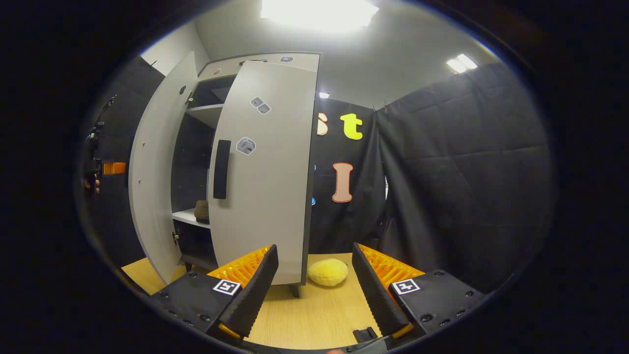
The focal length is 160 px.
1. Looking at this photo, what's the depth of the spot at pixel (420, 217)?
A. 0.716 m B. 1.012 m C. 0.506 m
A
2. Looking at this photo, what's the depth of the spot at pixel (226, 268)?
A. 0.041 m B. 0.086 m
B
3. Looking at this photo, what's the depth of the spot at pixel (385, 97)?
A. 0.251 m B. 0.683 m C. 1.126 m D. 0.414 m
C
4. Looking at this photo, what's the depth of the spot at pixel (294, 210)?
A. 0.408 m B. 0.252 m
A
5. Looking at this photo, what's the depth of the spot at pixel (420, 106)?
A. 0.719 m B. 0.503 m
A
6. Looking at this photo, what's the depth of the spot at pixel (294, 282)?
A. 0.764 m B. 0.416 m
B
